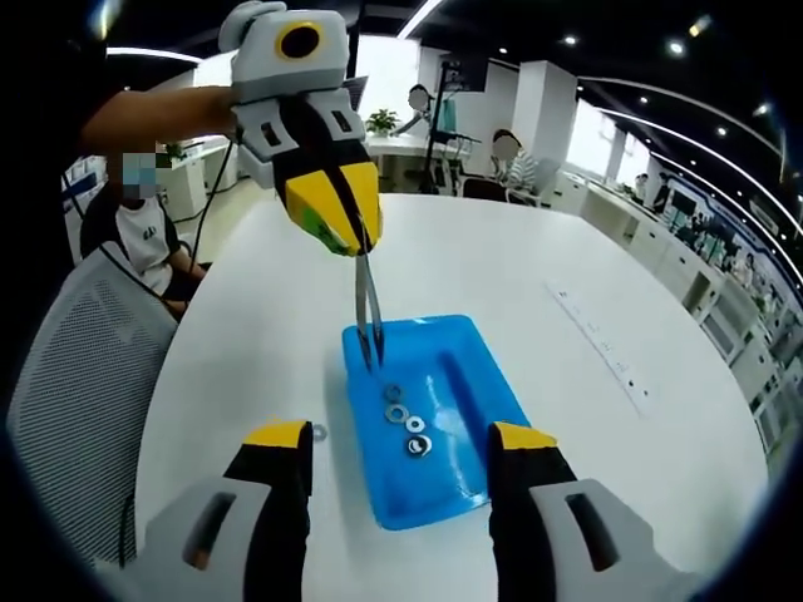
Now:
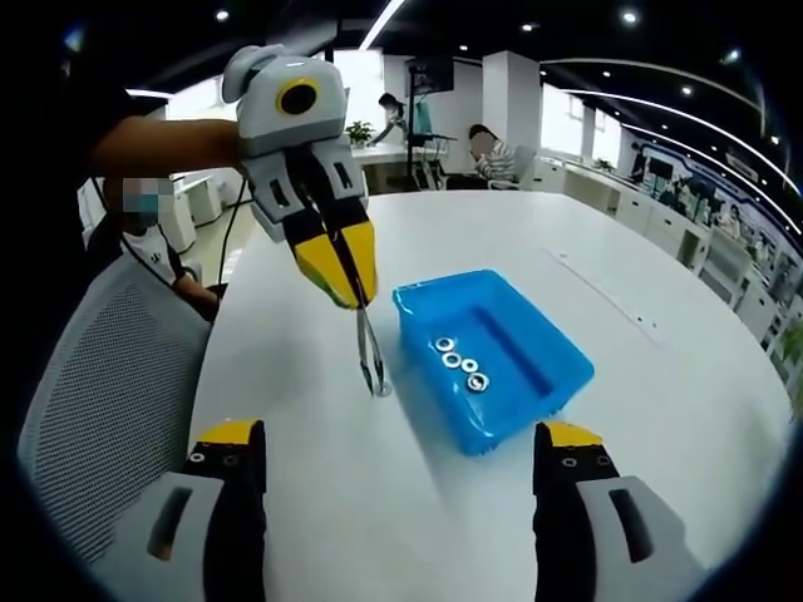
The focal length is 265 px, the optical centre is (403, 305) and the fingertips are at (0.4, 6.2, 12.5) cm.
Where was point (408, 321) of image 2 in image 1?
[354, 367]
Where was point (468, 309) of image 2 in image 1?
[432, 354]
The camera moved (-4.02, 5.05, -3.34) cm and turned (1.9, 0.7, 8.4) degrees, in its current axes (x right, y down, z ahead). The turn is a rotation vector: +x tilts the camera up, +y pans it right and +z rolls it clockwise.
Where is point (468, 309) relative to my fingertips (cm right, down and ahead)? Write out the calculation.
In image 1: (432, 354)
Lens distortion: small
Corrected for the turn = (432, 354) rotated by (-1.9, -0.7, -8.4) degrees = (436, 358)
Parallax in y = 358 - 309 = 49 px
Pixels from centre = 358 - 305 = 53 px
Depth = (focal length · move down - pixels from centre · move ahead) / parallax = (265 · 5.05 - 53 · (-3.34)) / 49 = (1338.25 - (-177.02)) / 49 = 1515.27 / 49 = 30.9 cm
Right of the camera = (x - centre x) · depth / focal length = (468 - 403) · 30.9 / 265 = 7.6 cm
Down from the camera = (y - centre y) · depth / focal length = (309 - 305) · 30.9 / 265 = 0.5 cm
Offset = (right, down, depth) - fingertips = (7.6, 0.5, 30.9) - (0.4, 6.2, 12.5) = (7.2, -5.7, 18.4) cm
Between the fingers? no
